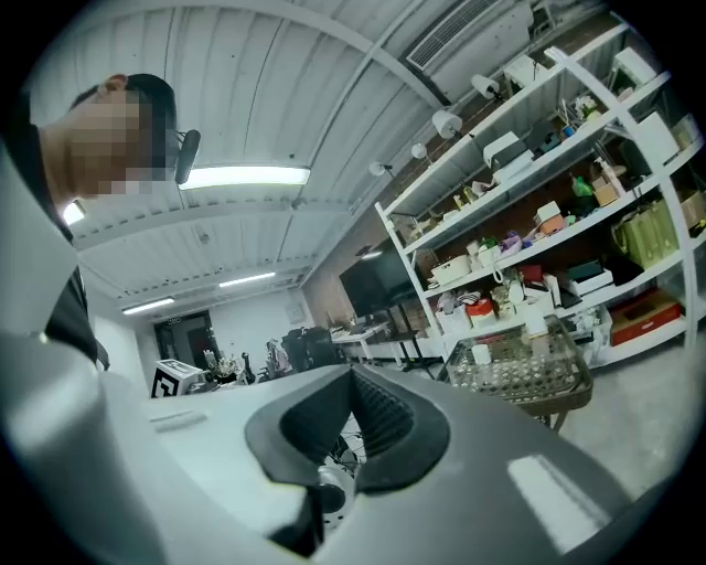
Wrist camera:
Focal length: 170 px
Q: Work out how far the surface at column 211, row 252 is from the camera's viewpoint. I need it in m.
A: 2.34 meters.
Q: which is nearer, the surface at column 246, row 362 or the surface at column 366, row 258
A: The surface at column 366, row 258.
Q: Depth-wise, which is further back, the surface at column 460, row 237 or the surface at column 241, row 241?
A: The surface at column 241, row 241.
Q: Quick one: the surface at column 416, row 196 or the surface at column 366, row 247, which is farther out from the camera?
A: The surface at column 366, row 247.
